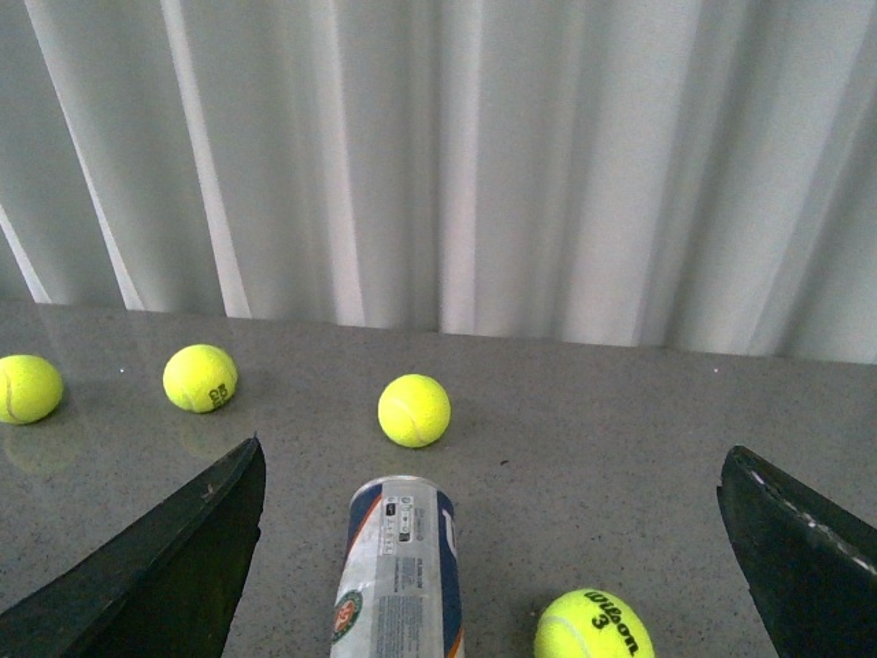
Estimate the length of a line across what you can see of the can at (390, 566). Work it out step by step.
Physical size: about 6.8 cm
Edge pixels: (344, 566), (456, 566)
Apparent size = 456 - 344 = 112 px
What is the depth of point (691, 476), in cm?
49.9
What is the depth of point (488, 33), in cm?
52.5
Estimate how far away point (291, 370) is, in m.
0.640
